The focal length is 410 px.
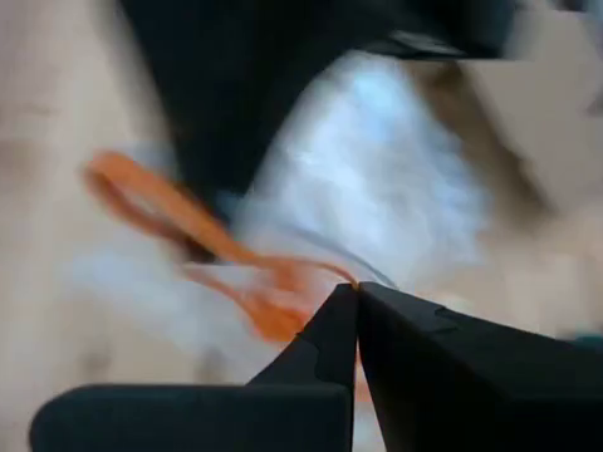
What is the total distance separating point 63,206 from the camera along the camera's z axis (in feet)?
0.77

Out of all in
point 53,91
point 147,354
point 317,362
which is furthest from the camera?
point 53,91

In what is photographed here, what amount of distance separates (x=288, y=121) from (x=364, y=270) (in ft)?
0.58

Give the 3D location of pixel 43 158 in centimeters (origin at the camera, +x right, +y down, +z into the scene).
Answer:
(-15.0, -3.9, 24.0)

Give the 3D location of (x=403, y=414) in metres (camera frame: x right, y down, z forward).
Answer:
(0.017, 0.032, 0.068)

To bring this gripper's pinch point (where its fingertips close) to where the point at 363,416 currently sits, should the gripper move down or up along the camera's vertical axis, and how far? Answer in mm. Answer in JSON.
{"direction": "down", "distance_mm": 91}

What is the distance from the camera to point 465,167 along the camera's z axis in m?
0.32

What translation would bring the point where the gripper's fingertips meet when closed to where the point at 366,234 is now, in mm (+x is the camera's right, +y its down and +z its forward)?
(30, -13, 167)

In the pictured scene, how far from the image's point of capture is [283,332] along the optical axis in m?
0.24

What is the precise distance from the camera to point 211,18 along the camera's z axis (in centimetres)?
8.8

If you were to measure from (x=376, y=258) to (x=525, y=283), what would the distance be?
0.397 feet

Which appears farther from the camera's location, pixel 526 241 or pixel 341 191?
pixel 526 241

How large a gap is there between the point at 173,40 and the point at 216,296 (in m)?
0.17

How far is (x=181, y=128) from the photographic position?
10.0 cm

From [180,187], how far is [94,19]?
0.802 ft

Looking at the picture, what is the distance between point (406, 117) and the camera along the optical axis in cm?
32.1

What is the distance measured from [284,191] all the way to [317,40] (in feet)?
0.58

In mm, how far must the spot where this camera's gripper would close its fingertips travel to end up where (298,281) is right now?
145

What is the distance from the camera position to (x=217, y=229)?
110 mm

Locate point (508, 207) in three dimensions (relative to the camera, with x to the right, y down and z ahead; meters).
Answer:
(0.165, -0.014, 0.317)

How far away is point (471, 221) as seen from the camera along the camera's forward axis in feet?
0.99

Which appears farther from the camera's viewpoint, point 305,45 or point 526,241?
point 526,241

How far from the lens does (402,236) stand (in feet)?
0.93

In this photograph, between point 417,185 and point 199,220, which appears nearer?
point 199,220

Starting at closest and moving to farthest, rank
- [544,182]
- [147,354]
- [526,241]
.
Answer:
[147,354] < [544,182] < [526,241]

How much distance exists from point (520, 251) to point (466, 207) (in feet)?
0.18

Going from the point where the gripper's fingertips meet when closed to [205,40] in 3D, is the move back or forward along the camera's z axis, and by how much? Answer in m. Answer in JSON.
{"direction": "back", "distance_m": 0.019}
